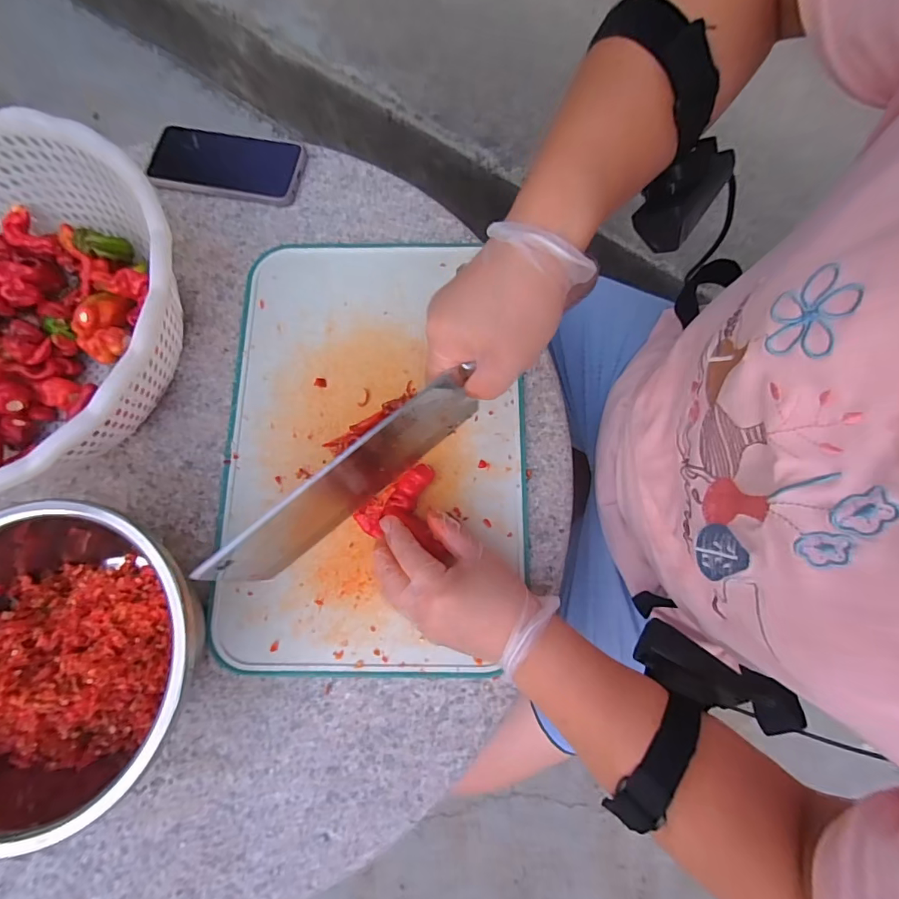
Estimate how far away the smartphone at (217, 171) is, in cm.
49.8
